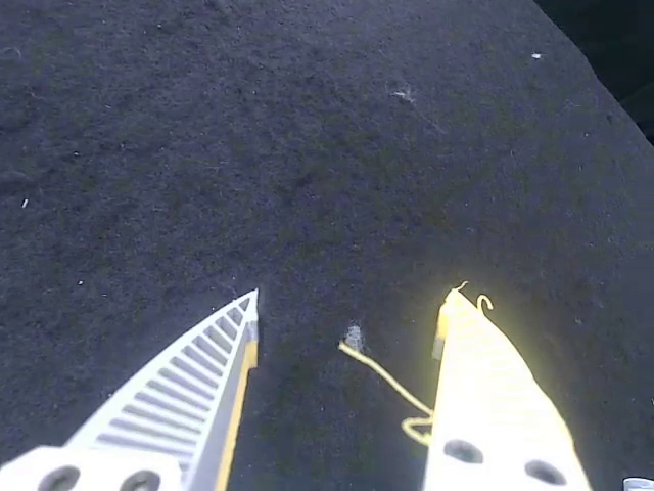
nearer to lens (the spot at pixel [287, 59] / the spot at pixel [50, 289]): The spot at pixel [50, 289].
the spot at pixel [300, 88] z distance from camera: 24.3 centimeters.
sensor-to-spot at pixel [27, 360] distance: 15.0 centimeters.
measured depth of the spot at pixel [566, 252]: 27.5 centimeters.
